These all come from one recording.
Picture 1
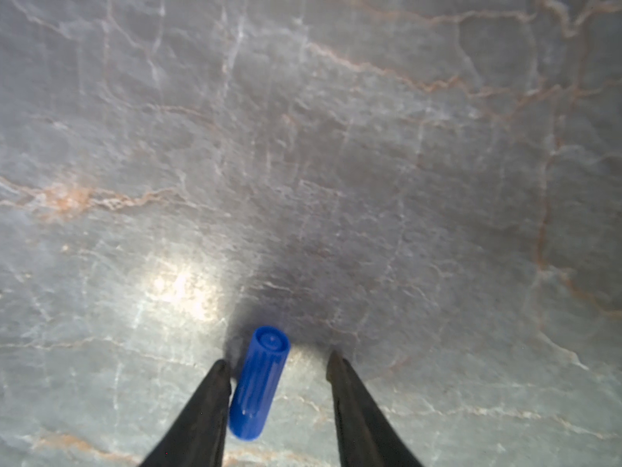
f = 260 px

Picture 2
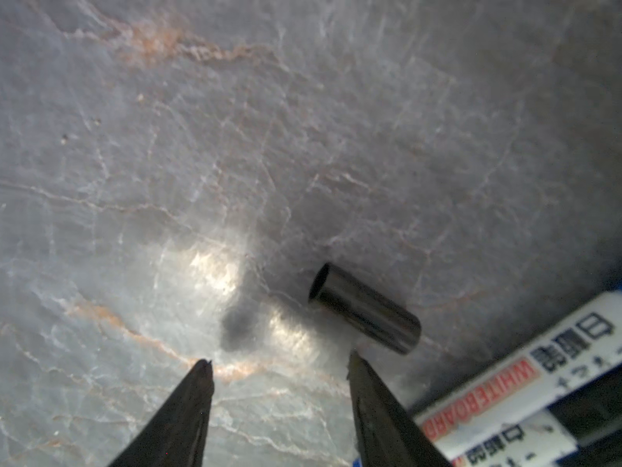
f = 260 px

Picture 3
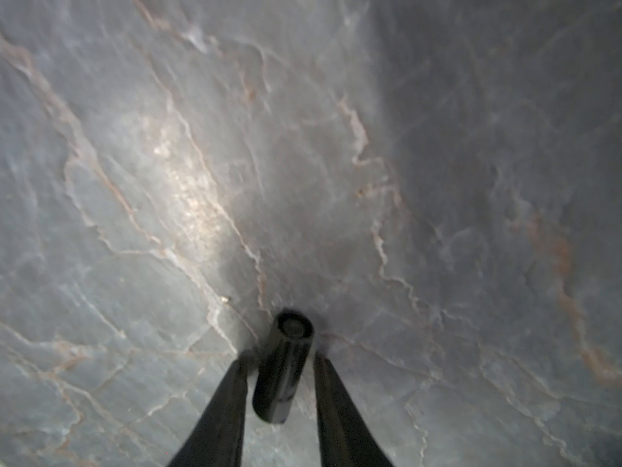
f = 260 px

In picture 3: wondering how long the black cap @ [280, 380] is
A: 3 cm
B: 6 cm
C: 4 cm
C
